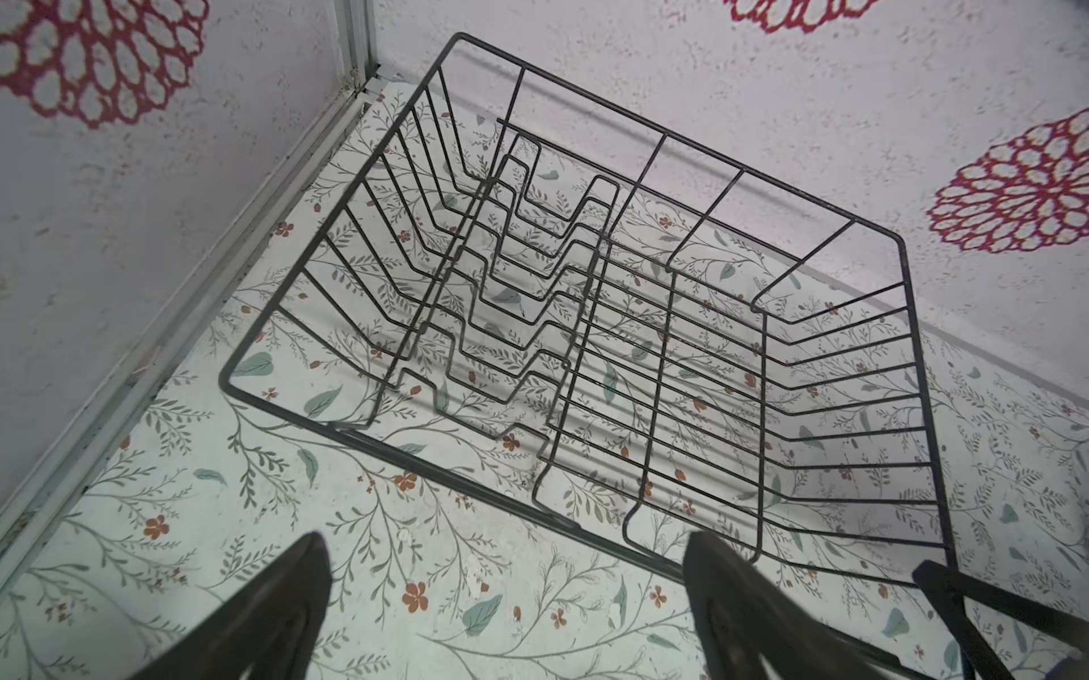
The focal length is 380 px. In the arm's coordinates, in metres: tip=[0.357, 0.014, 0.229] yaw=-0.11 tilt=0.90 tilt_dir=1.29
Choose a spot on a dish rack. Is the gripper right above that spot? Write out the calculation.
Dish rack: pixel (607, 319)
Spot straight below the gripper: (448, 530)
Gap right in the image ≈ 0.154 m
Gap up in the image ≈ 0.185 m
Image right, in the arm's axes = (cos(yaw), sin(yaw)) = (cos(-0.11), sin(-0.11)) = (0.994, -0.110)
Image up, in the arm's axes = (-sin(yaw), cos(yaw)) = (0.110, 0.994)
Move = gap right × image right + gap up × image up = 0.154 × (0.994, -0.110) + 0.185 × (0.110, 0.994) = (0.173, 0.167) m
New position = tip + move = (0.357, 0.014) + (0.173, 0.167) = (0.530, 0.181) m
Distance to move = √(0.173² + 0.167²) = 0.240 m
Lined up (within 0.02 m)? 0.240 ≥ 0.02, so no
